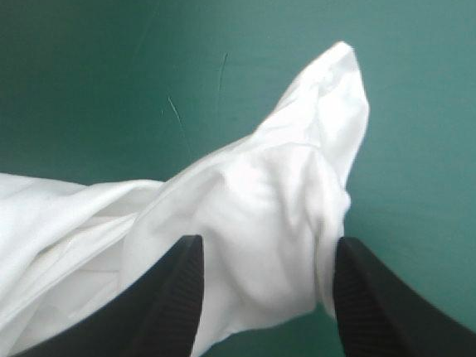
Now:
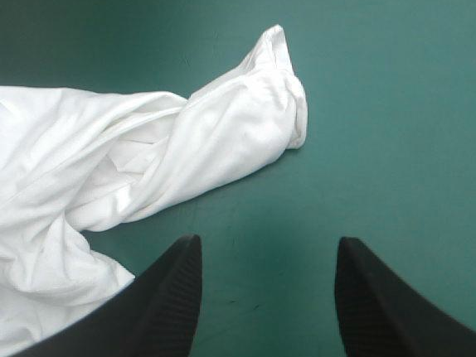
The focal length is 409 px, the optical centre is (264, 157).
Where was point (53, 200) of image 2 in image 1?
out of view
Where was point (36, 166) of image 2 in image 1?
out of view
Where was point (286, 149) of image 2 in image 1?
hidden
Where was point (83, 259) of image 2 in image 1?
out of view
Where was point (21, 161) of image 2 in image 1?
out of view
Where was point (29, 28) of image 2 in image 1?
out of view
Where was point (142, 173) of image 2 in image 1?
hidden
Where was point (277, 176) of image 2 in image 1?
hidden
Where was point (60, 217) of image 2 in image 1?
out of view
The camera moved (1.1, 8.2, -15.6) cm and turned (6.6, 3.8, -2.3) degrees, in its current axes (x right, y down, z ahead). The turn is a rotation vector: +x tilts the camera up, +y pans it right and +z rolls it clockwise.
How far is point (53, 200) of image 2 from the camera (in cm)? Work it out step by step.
In image 1: out of view, so can't triangulate
Estimated depth ≈ 32.8 cm
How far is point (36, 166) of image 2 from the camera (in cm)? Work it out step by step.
In image 1: out of view, so can't triangulate
Estimated depth ≈ 34.1 cm
